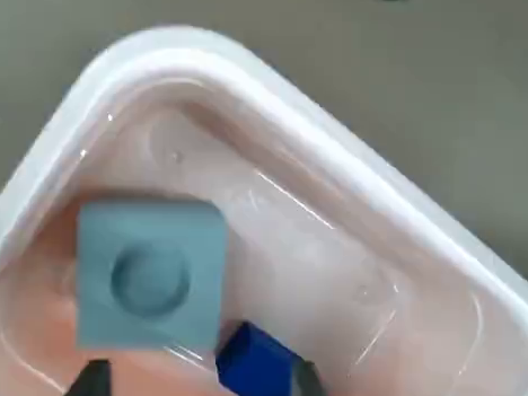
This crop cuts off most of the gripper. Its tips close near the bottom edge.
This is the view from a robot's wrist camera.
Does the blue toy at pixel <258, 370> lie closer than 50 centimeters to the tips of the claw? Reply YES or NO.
YES
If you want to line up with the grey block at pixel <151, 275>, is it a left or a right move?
left
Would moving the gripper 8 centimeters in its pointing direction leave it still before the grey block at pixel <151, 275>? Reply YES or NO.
YES
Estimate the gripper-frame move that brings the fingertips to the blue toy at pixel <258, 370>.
right by 3.2 centimeters, then down by 8.6 centimeters, then forward by 19.5 centimeters
